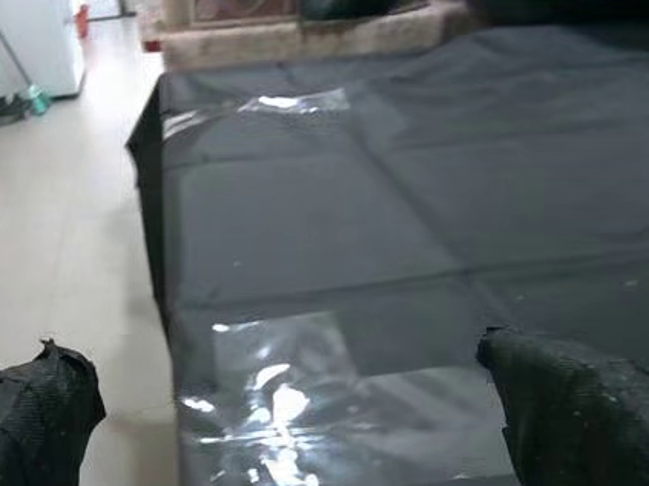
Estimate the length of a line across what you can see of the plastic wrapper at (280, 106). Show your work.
Actual size ≈ 17.7 cm
Opposite edges: (163, 125), (346, 96)
Size in the image = sqrt((346 - 163)^2 + (125 - 96)^2) = 185 px
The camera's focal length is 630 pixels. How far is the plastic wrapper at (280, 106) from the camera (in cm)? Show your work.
Distance from the camera = focal length * actual size / size in the image = 630 * 17.7 / 185 = 60.3 cm
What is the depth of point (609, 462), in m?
0.071
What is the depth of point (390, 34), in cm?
108.0
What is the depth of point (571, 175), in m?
0.411
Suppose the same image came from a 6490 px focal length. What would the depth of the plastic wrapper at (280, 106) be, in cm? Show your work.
Distance from the camera = focal length * actual size / size in the image = 6490 * 17.7 / 185 = 620.9 cm
